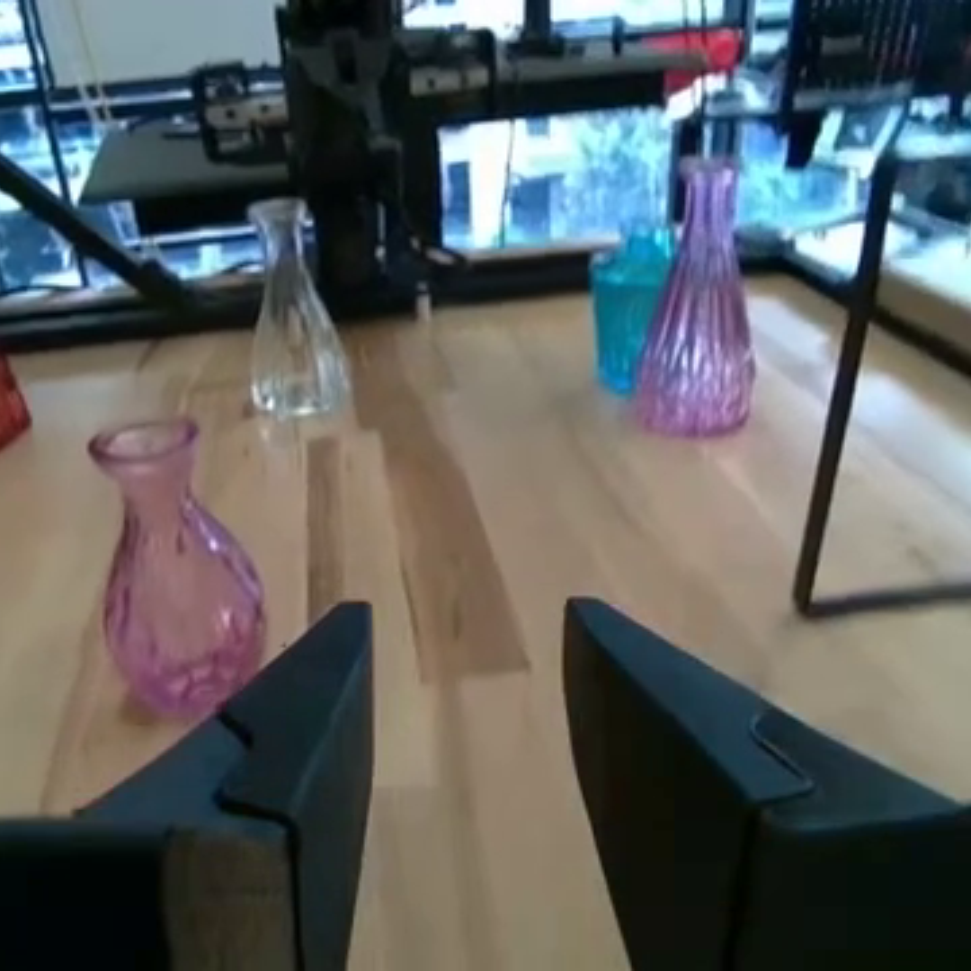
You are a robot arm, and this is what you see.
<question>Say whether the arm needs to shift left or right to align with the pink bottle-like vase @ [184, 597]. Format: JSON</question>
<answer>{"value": "left"}</answer>
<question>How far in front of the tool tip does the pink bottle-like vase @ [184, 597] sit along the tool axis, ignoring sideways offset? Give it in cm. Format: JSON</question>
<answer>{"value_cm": 17.9}</answer>
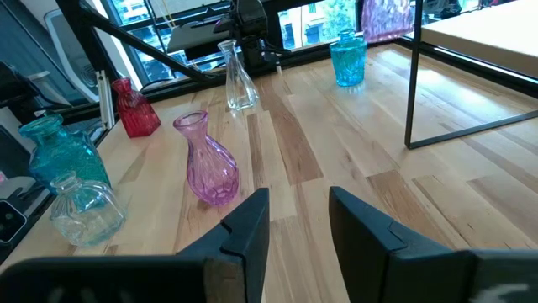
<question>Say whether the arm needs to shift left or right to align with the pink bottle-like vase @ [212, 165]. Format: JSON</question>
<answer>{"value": "left"}</answer>
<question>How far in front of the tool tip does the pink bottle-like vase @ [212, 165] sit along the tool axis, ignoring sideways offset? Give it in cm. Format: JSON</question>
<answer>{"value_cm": 18.4}</answer>
